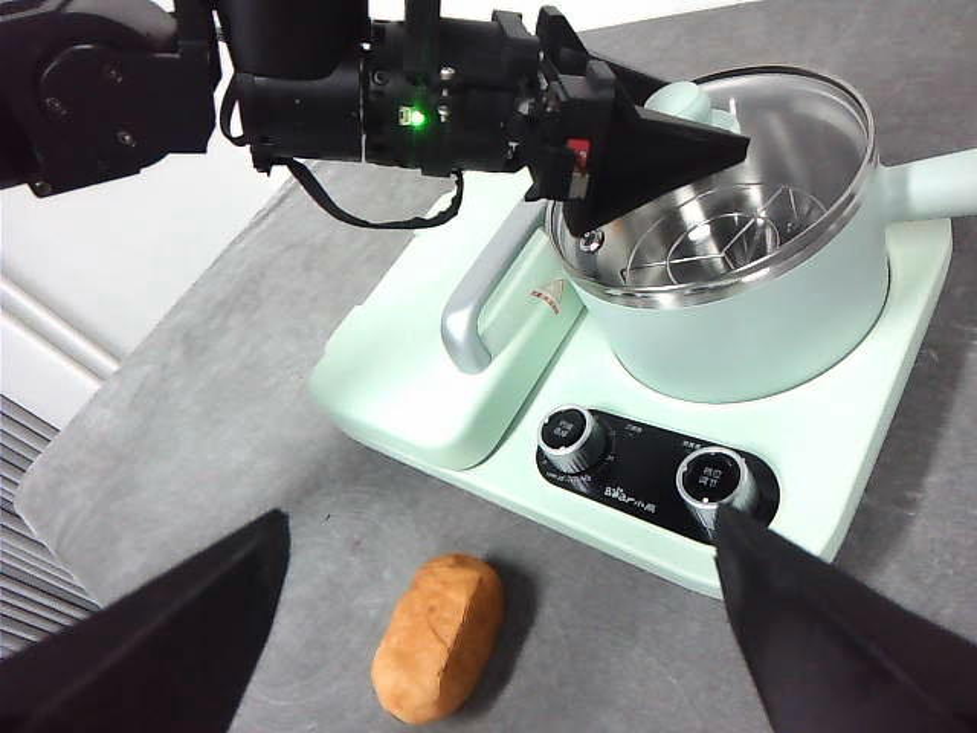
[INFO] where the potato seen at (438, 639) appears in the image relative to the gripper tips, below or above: below
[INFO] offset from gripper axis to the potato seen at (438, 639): 0.033 m left and 0.196 m down
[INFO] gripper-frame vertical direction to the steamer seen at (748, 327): down
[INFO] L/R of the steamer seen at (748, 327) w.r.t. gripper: right
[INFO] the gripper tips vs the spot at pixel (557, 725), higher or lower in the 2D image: higher
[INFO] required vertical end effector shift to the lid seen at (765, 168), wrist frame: 0.037 m up
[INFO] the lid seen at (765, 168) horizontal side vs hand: right
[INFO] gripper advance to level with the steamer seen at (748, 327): 0.195 m
